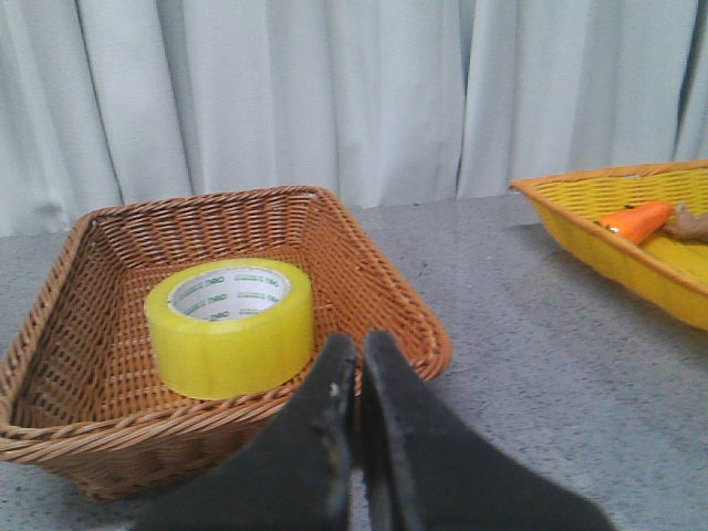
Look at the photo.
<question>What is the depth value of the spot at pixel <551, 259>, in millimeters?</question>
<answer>Around 564 millimeters</answer>
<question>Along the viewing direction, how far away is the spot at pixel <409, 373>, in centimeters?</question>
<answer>Around 9.2 centimeters</answer>
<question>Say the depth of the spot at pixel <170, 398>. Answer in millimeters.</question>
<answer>Around 350 millimeters</answer>
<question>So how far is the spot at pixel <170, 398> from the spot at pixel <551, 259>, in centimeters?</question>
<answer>Around 39.4 centimeters</answer>
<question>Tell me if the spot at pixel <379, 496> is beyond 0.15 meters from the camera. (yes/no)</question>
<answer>No</answer>
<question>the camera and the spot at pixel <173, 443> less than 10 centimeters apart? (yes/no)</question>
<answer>No</answer>
